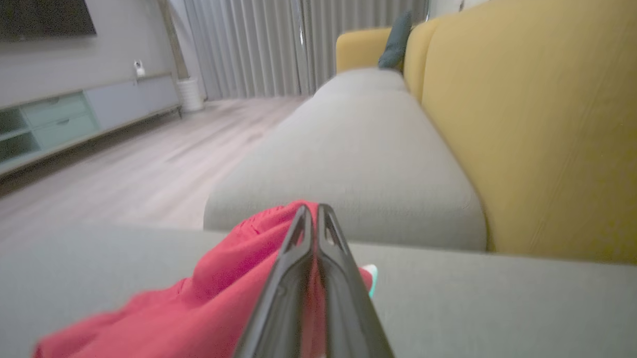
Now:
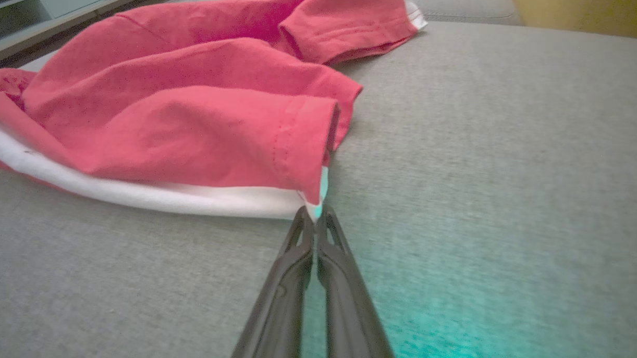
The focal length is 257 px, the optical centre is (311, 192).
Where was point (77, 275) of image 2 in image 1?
out of view
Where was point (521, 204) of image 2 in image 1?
out of view
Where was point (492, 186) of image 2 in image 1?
out of view
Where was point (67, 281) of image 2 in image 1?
out of view
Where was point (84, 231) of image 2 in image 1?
out of view
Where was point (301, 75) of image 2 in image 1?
out of view
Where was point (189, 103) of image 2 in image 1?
out of view
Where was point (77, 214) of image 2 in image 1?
out of view
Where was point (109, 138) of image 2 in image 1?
out of view
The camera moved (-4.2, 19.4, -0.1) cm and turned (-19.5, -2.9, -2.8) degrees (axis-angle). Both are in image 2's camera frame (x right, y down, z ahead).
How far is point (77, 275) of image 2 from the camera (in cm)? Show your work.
In image 1: out of view, so can't triangulate
Estimated depth ≈ 11.4 cm
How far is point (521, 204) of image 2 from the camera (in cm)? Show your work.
In image 1: out of view, so can't triangulate
Estimated depth ≈ 10.7 cm
